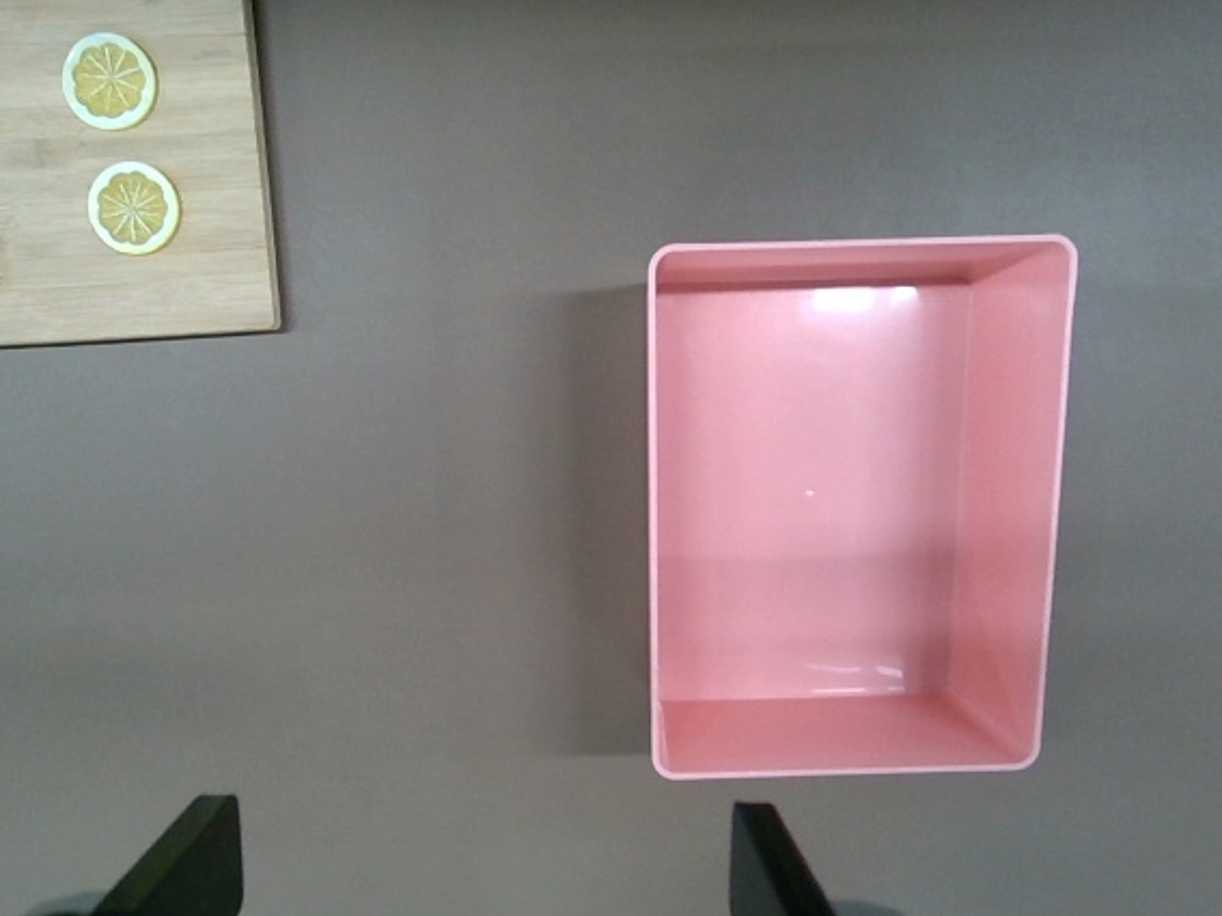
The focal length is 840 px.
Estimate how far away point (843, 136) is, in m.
0.554
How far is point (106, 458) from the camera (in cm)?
59.2
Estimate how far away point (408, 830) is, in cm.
63.8
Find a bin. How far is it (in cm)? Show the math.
Position in the image: (1009, 488)
Endpoints: (862, 242), (862, 772)
Apparent size = 772 - 242 = 530 px
Real size ~ 32.6 cm
Distance = focal length * real size / apparent size = 840 * 32.6 / 530 = 51.7 cm
